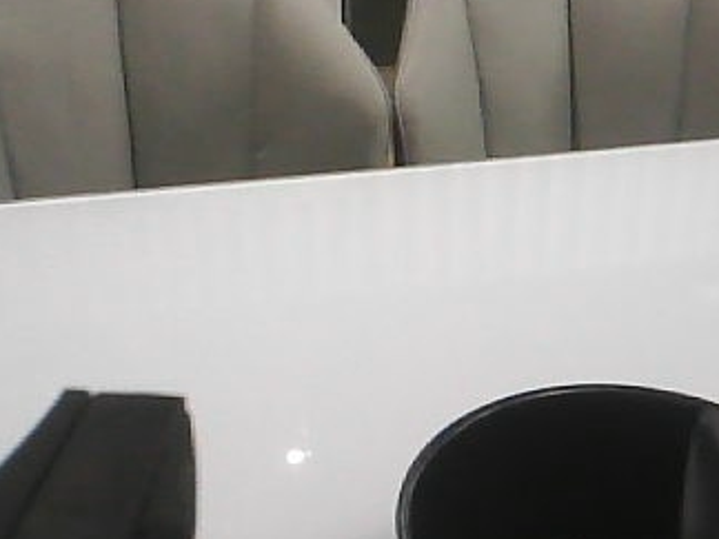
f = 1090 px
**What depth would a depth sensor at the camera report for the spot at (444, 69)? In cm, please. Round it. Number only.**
114

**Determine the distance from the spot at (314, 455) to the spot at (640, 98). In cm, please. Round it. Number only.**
81

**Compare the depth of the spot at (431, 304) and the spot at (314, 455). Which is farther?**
spot at (431, 304)

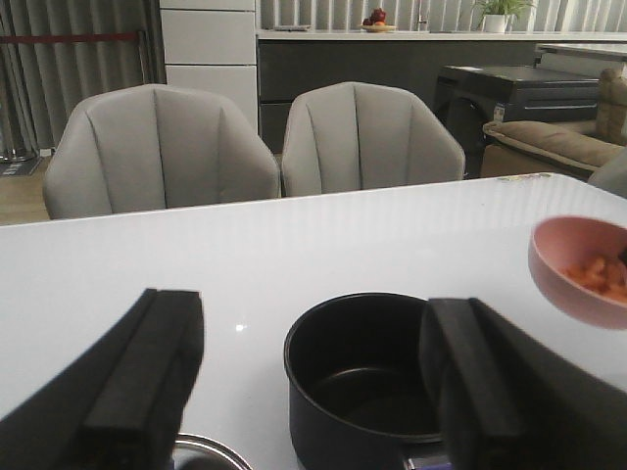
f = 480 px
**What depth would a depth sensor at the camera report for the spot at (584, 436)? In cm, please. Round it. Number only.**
7

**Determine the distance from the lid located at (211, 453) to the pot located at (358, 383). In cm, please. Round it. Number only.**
15

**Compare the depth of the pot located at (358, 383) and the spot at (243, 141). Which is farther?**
spot at (243, 141)

